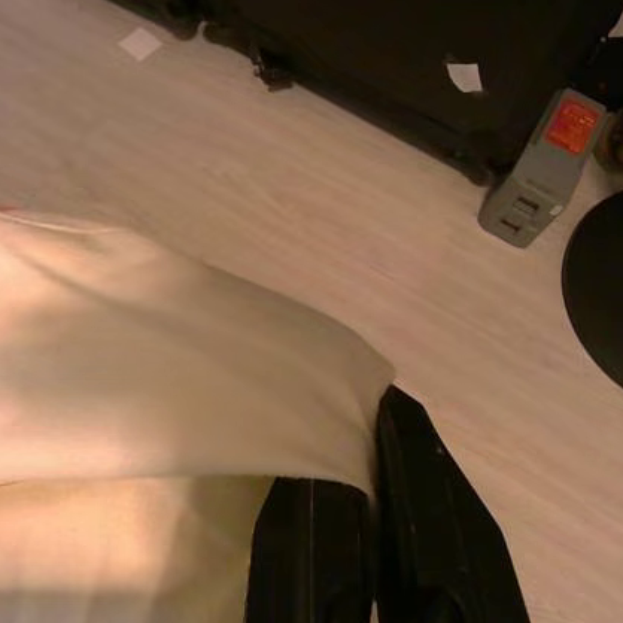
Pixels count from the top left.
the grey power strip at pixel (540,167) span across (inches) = 3
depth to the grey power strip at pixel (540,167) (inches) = 28
